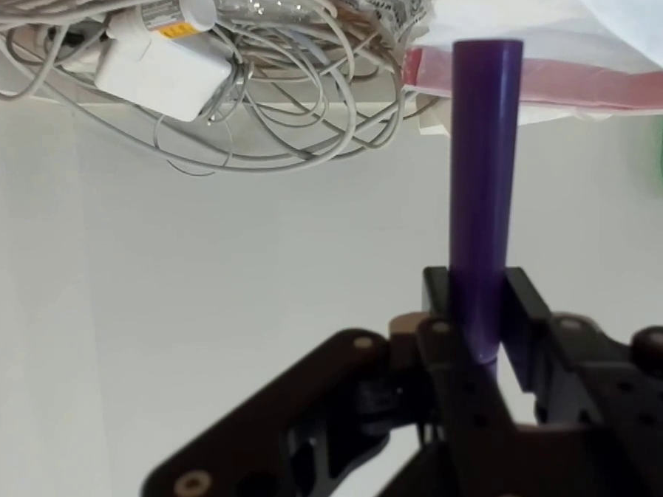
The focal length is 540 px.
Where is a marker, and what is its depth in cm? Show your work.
Position in the image: (486, 169)
Edges: (450, 201), (511, 205)
Size in the image = √((511 − 450)² + (205 − 201)²) = 61 px
True size ≈ 1.6 cm
Distance from the camera = focal length × true size ÷ size in the image = 540 × 1.6 ÷ 61 = 14.2 cm
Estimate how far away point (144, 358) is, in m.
0.568
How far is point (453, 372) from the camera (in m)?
0.101
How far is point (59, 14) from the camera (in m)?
0.290
